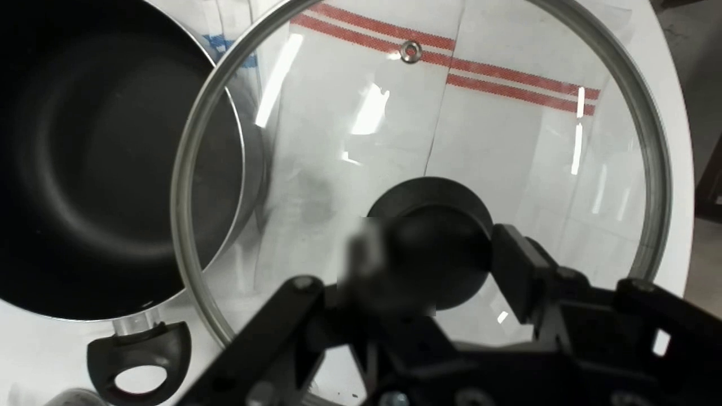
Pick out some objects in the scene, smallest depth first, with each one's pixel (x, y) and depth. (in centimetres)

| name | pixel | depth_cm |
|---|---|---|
| white red striped towel | [494, 48] | 37.0 |
| black cooking pot | [98, 96] | 37.9 |

